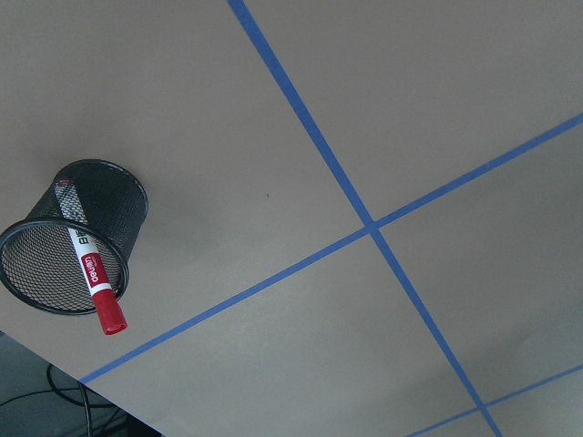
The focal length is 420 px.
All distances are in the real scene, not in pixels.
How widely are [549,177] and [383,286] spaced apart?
20.2cm

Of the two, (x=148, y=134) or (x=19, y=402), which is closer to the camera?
(x=148, y=134)

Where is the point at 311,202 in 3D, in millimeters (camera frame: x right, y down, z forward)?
(19, -17, 411)

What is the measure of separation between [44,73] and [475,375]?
24.48 inches

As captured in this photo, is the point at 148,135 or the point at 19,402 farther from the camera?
the point at 19,402

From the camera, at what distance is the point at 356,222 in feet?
1.410

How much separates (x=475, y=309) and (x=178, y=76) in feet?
1.402

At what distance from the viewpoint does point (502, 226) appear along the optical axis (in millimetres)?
450

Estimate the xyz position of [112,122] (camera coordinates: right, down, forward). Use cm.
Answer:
(-14.9, -8.1, 35.1)

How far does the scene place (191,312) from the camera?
18.88 inches

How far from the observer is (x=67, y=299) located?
0.339 meters

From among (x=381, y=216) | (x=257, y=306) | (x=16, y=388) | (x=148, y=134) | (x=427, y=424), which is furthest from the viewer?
(x=16, y=388)

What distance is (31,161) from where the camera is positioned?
1.194 feet

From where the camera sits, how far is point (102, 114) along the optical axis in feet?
1.137

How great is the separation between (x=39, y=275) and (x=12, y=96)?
5.67 inches

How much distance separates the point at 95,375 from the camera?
0.526 metres

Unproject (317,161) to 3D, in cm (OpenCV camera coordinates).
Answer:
(2.4, -5.4, 38.8)

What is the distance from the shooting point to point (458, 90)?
1.189 feet

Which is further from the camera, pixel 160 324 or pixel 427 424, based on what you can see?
pixel 427 424

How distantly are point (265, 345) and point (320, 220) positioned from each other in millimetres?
193

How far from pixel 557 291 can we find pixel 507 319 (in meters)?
0.067

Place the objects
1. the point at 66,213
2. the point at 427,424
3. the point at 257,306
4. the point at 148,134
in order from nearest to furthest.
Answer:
the point at 66,213, the point at 148,134, the point at 257,306, the point at 427,424

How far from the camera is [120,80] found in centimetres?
33.3
